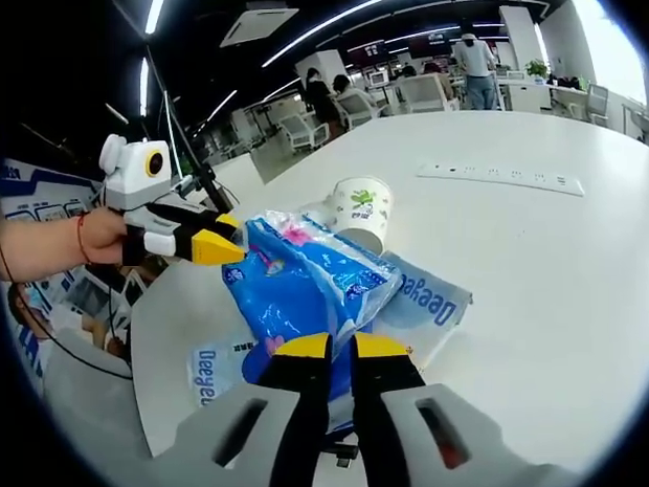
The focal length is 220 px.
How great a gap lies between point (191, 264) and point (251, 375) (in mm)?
363

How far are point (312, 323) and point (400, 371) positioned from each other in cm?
7.5

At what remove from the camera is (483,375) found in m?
0.100

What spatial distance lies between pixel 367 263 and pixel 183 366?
0.829 feet

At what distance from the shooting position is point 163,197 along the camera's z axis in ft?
0.678

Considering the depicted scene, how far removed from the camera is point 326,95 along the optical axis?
2.759 m

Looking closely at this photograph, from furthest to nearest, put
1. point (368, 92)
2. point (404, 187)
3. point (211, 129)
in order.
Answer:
1. point (211, 129)
2. point (368, 92)
3. point (404, 187)

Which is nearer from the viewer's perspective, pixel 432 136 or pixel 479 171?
pixel 479 171

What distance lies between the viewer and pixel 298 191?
47.9 cm

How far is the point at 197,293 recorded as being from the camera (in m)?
0.314

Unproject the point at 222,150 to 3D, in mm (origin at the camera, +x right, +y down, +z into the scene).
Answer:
(-2443, -2168, 4505)

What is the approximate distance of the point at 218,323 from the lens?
0.798ft

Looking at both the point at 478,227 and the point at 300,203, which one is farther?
the point at 300,203

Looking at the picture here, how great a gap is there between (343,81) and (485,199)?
2.693 m

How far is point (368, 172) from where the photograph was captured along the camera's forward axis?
1.364ft

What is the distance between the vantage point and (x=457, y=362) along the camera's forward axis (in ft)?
0.383

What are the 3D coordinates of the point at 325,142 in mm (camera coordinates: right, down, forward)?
(-2, -1418, 2903)

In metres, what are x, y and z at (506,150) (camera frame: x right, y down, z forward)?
(0.350, -0.177, 0.291)

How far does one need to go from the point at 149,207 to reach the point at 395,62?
11.594 ft

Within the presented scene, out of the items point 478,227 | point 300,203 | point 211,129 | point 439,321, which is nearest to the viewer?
point 439,321

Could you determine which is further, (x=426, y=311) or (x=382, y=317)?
(x=382, y=317)

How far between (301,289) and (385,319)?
61mm

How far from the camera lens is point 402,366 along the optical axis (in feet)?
0.244
